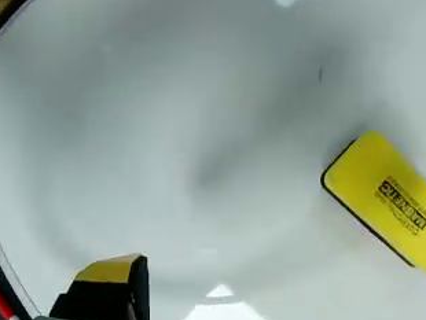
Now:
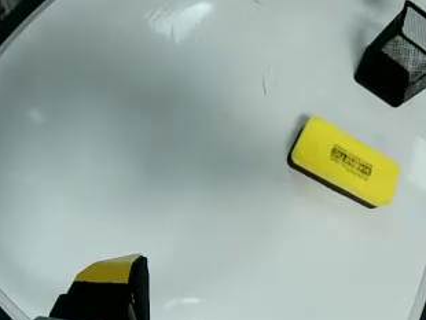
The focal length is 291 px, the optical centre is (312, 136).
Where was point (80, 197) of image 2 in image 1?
[76, 154]
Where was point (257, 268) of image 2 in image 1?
[241, 296]
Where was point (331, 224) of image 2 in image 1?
[353, 273]
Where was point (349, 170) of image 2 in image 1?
[397, 216]
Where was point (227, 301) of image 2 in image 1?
[194, 317]
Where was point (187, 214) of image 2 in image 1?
[178, 210]
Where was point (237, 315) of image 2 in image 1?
out of view
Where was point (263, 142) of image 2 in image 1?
[303, 147]
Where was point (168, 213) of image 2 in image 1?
[157, 201]
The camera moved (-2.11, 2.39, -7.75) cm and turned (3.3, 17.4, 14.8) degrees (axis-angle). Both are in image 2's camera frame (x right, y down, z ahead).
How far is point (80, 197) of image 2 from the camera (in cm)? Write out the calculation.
Match in image 1: (76, 154)
Lens distortion: too large to triangulate
Depth by eye ≈ 18.7 cm
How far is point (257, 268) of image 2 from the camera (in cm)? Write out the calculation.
Match in image 1: (241, 296)
Lens distortion: too large to triangulate
Depth by eye ≈ 23.0 cm
